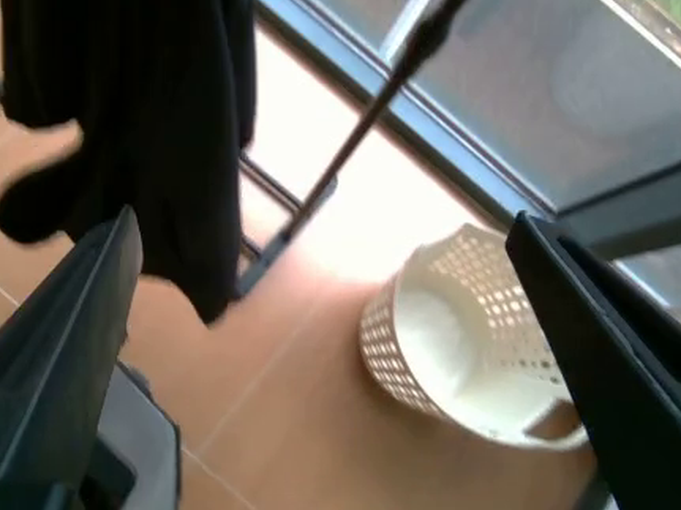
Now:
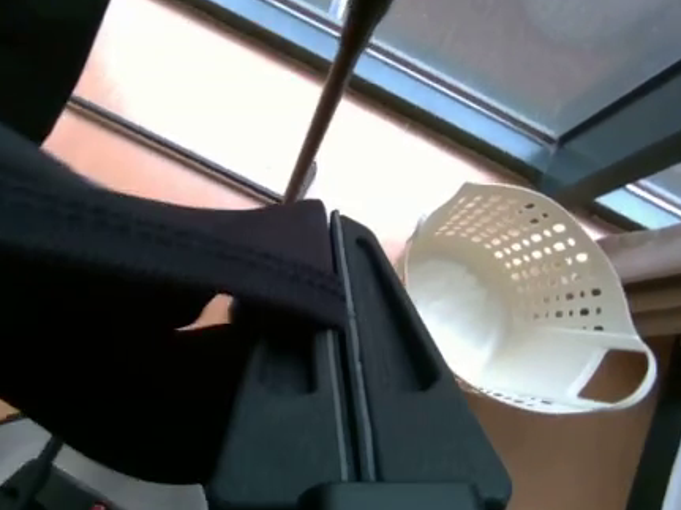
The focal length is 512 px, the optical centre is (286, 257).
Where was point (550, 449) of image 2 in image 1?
[489, 489]
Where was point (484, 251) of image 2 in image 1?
[469, 294]
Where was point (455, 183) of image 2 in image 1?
[458, 224]
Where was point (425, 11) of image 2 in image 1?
[466, 72]
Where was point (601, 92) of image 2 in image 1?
[602, 178]
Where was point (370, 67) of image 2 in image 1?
[406, 108]
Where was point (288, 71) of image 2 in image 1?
[332, 94]
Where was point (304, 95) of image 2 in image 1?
[342, 118]
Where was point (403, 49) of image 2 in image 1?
[438, 99]
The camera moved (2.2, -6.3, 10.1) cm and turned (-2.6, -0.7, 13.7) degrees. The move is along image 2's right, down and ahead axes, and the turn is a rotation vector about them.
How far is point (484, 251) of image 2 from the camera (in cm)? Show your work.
Same point in image 1: (469, 294)
Lens distortion: small
With the camera's turn undone = (469, 294) rotated by (2.6, 0.7, -13.7) degrees = (477, 226)
Shift in y = 226 - 251 = -25 px
Pixels from centre = 226 - 257 = -31 px
Depth = (focal length × move down - pixels from centre × move ahead) / shift = (512 × (-6.3) - (-31) × 10.1) / (-25) = (-3225.6 - (-313.1)) / (-25) = -2912.5 / (-25) = 116.5 cm
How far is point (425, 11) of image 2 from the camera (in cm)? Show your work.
Same point in image 1: (466, 72)
Lens distortion: small
With the camera's turn undone = (466, 72) rotated by (2.6, 0.7, -13.7) degrees = (424, 5)
Shift in y = 5 - 11 = -6 px, too small to triangulate
Estimated depth ≈ 107.9 cm
